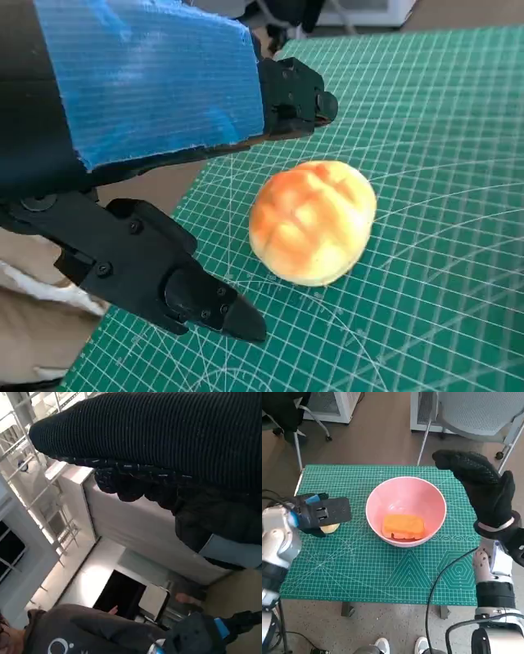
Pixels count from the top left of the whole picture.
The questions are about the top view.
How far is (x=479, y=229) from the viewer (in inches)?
7.01

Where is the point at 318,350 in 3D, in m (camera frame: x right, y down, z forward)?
(0.031, 0.083, 0.172)

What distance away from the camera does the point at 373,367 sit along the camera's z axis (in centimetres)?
15.9

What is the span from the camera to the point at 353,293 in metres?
0.183

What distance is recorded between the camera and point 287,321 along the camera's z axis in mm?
187

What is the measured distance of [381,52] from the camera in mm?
296

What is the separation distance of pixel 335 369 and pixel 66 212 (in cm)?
15.1

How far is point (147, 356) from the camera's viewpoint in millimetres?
206

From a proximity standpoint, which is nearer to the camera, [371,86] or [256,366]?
[256,366]

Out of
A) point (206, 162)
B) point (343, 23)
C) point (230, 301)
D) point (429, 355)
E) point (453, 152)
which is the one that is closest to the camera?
point (230, 301)

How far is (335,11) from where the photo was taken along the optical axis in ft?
4.562

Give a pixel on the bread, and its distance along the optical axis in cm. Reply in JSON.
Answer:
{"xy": [311, 222], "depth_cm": 16.7}

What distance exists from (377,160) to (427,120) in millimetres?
49

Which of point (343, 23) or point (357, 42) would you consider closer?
point (357, 42)

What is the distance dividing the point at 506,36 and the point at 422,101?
0.086 metres

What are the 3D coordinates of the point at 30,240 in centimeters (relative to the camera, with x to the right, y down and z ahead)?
(-36.9, 6.7, 50.7)

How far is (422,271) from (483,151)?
92mm

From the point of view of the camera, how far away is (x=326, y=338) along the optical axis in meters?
0.174
